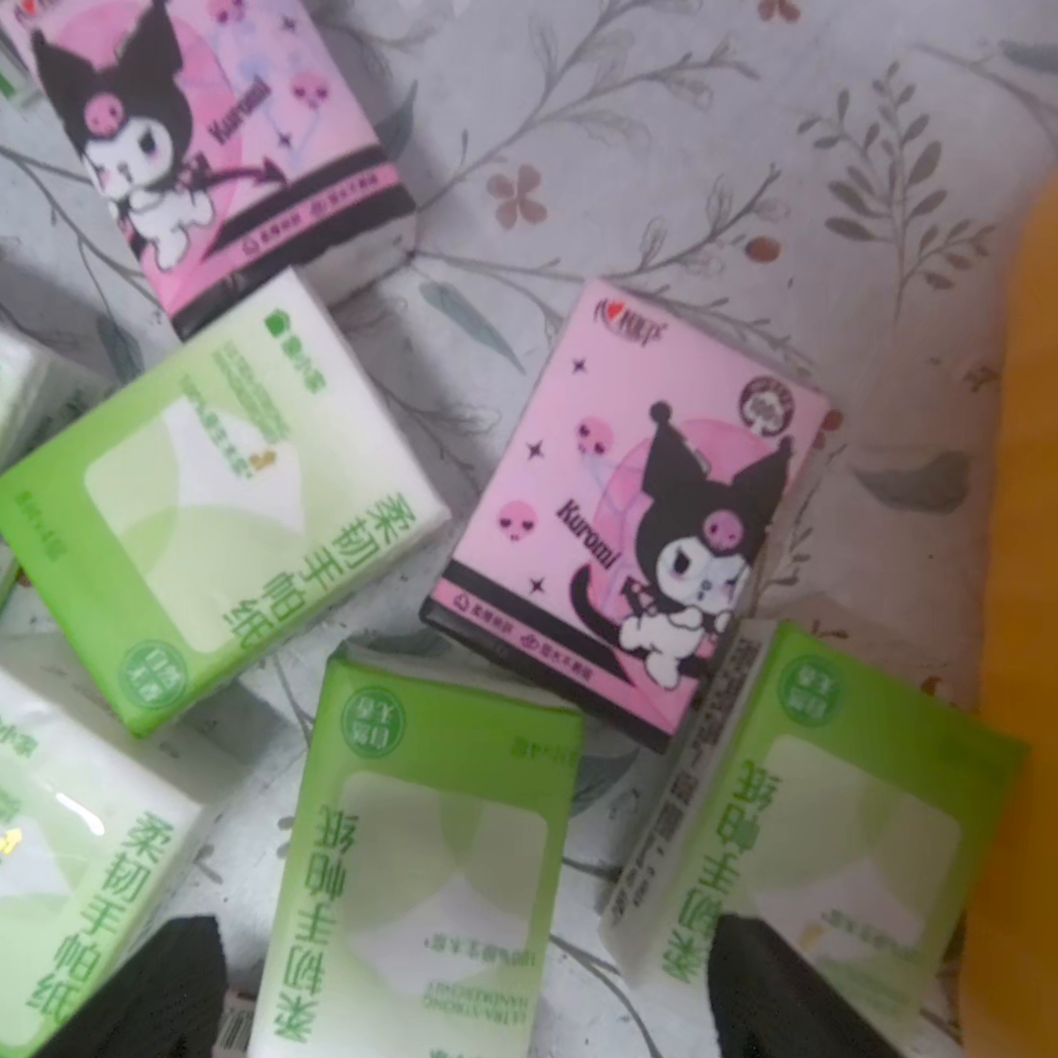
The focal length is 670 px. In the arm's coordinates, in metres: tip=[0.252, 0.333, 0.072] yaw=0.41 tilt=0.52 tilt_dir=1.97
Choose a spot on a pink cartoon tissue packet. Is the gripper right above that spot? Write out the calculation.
Pink cartoon tissue packet: pixel (600, 572)
Where the gripper would land: (466, 883)
Offset right in the image ≈ 0.025 m
Offset up in the image ≈ 0.055 m
Image right, in the arm's axes = (cos(yaw), sin(yaw)) = (cos(0.41), sin(0.41)) = (0.917, 0.399)
Image up, in the arm's axes = (-sin(yaw), cos(yaw)) = (-0.399, 0.917)
Move = offset right · image right + offset up · image up = 0.025 · (0.917, 0.399) + 0.055 · (-0.399, 0.917) = (0.001, 0.060) m
Goal = tip + move = (0.252, 0.333) + (0.001, 0.060) = (0.253, 0.393) m
Length of the move = √(0.001² + 0.060²) = 0.060 m
Lined up (within 0.02 m)? 0.060 ≥ 0.02, so no
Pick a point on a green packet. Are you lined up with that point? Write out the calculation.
Green packet: pixel (395, 1008)
Where the gripper would land: (466, 883)
Offset right in the image ≈ -0.014 m
Offset up in the image ≈ -0.021 m
Image right, in the arm's axes = (cos(yaw), sin(yaw)) = (cos(0.41), sin(0.41)) = (0.917, 0.399)
Image up, in the arm's axes = (-sin(yaw), cos(yaw)) = (-0.399, 0.917)
Move = offset right · image right + offset up · image up = -0.014 · (0.917, 0.399) + (-0.021) · (-0.399, 0.917) = (-0.004, -0.025) m
Goal = tip + move = (0.252, 0.333) + (-0.004, -0.025) = (0.248, 0.308) m
Length of the move = √((-0.004)² + (-0.025)²) = 0.025 m
Lined up (within 0.02 m)? 0.025 ≥ 0.02, so no
